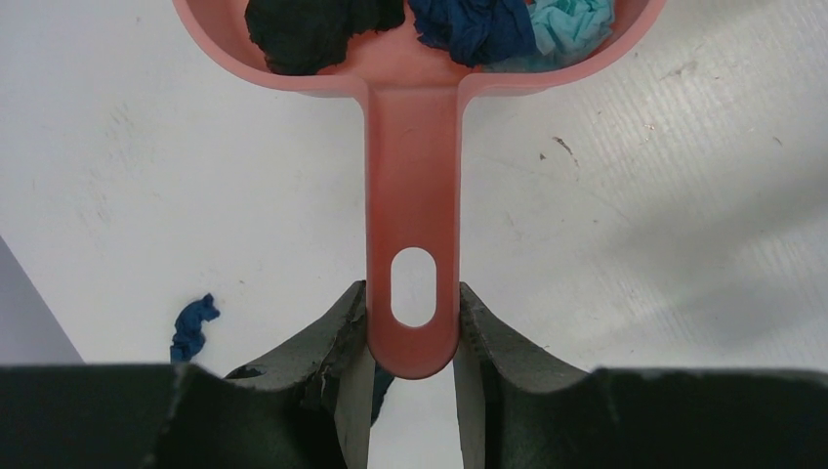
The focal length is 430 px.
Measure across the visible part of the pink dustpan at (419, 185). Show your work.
Real size ≈ 10.1 cm
Opposite edges: (419, 43), (419, 377)
Size in the image = 377 - 43 = 334 px
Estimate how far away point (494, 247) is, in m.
0.336
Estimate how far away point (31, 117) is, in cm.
46.2
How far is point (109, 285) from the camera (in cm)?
49.0
